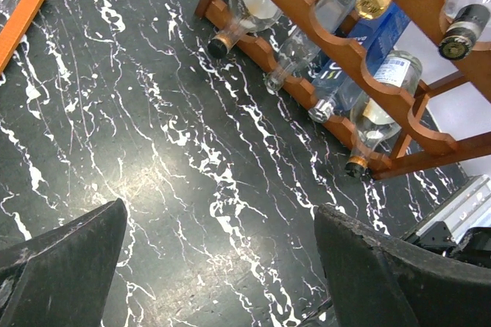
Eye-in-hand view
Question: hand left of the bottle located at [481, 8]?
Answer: Yes.

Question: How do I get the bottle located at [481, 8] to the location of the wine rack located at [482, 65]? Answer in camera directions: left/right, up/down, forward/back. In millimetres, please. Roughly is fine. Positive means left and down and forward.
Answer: -16, 52, 18

